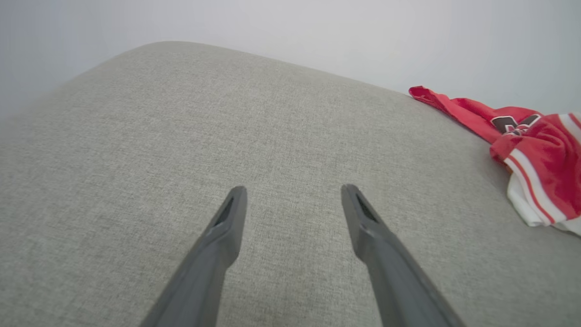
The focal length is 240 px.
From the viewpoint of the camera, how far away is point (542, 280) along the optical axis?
16.9 centimetres

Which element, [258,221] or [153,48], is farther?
[153,48]

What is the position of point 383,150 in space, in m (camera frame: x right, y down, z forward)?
(0.095, -0.013, 0.241)

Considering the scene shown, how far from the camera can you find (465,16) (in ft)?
1.408

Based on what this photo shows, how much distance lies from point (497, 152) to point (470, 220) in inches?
4.10

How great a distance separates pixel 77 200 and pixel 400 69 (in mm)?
573

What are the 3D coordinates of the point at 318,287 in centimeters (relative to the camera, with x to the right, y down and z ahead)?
(1.7, 7.5, 14.6)

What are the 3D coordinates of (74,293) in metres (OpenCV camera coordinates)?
(-0.116, 0.070, 0.126)

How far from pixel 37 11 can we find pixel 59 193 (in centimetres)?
68.7

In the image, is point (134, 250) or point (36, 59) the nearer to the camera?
point (134, 250)

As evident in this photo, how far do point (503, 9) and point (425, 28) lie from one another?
145 mm

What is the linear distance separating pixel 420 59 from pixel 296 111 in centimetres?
38.6

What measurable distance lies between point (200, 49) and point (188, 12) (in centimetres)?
20.0

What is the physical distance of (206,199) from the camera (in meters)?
0.174

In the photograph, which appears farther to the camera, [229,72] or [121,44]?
[121,44]

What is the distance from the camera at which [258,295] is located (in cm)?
13.9

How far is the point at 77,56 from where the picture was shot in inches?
23.37

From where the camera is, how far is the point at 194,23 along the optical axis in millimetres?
506

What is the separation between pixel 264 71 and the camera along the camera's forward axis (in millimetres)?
343

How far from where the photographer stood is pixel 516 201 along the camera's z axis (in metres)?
0.213

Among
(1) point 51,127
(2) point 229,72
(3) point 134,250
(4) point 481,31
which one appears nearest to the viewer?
(3) point 134,250

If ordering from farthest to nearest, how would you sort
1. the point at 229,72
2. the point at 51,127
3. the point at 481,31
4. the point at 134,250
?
the point at 481,31, the point at 229,72, the point at 51,127, the point at 134,250

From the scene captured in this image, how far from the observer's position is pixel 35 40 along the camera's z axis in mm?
555
